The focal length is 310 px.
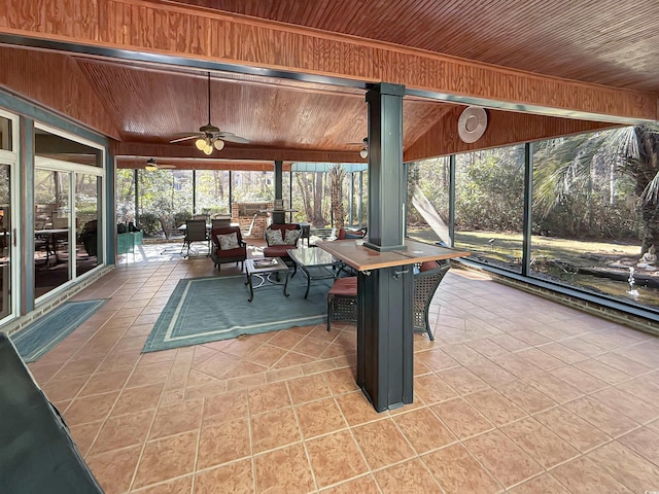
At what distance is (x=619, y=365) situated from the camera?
102 inches

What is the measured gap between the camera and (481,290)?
15.5 ft

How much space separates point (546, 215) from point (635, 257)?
1.15 m

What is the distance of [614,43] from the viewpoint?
2049mm

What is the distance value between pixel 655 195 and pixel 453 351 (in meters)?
2.84

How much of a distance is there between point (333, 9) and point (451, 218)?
5400mm

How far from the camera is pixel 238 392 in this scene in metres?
2.26

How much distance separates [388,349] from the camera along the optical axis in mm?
2074

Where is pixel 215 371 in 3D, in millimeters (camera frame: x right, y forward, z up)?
(-942, 2541, -1027)

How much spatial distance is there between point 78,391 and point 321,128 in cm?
564

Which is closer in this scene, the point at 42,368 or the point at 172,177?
the point at 42,368

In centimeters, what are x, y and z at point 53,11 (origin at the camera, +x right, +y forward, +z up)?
(-130, 145, 111)

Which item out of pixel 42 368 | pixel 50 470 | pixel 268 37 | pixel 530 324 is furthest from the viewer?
pixel 530 324

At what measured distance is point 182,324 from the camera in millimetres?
3432

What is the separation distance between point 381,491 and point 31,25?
2747 mm

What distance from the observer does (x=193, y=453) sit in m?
1.71

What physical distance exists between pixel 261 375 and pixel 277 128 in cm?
505

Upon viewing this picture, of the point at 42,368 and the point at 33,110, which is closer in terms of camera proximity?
the point at 42,368

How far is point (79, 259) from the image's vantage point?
16.5 feet

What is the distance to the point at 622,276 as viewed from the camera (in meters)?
3.72

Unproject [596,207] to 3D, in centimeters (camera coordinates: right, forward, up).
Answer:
(337, 388, 50)

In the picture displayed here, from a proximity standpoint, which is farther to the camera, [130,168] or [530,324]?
[130,168]

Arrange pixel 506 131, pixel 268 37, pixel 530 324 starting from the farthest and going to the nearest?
pixel 506 131
pixel 530 324
pixel 268 37
